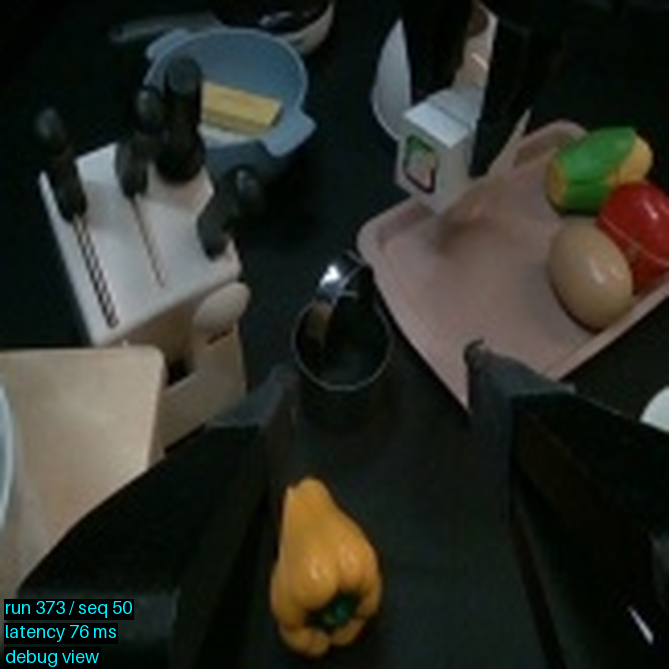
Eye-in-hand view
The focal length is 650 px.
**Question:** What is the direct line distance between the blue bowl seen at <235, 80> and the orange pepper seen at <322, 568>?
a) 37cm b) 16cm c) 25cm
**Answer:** a

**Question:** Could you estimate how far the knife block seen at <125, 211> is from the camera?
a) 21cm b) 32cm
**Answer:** b

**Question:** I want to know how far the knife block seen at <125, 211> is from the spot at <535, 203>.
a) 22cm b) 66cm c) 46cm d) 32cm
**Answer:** d

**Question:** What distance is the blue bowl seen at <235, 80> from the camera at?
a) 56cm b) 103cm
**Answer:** a

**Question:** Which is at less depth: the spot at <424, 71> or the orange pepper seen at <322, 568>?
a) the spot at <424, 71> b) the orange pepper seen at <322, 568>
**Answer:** b

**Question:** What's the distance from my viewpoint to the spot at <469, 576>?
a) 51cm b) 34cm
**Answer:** b

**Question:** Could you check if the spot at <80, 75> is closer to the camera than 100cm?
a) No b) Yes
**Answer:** b

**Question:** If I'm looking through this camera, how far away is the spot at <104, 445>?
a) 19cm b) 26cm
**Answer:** b

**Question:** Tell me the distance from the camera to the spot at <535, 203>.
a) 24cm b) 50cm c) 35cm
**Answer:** b

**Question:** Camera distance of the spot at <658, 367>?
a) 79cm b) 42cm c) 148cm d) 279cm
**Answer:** b

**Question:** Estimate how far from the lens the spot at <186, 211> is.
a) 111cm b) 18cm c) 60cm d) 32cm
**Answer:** d

